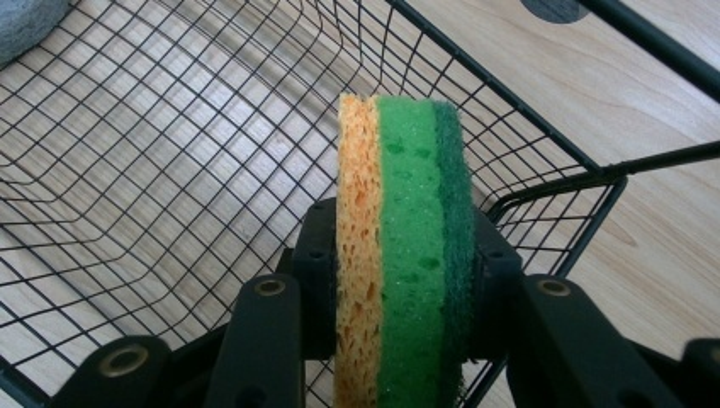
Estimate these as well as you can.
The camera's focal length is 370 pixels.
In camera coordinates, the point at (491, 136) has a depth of 189 millimetres.
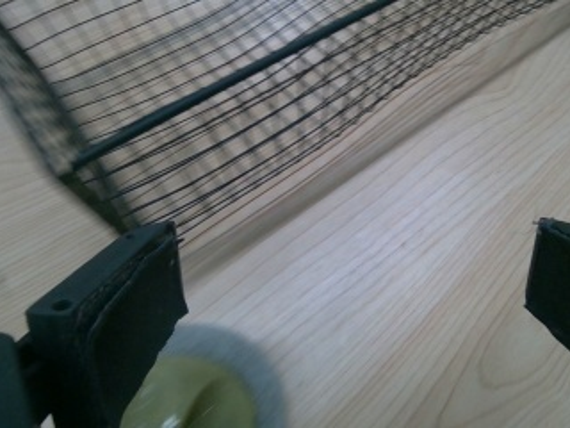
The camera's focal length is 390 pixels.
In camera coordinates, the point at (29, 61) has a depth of 253 millimetres.
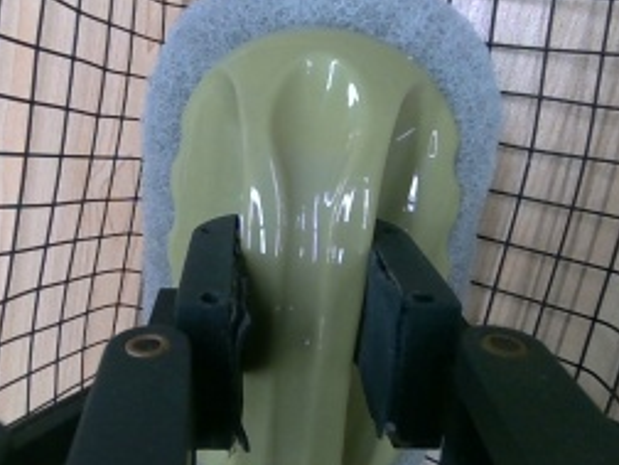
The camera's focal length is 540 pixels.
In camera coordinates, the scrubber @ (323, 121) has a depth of 87 millimetres.
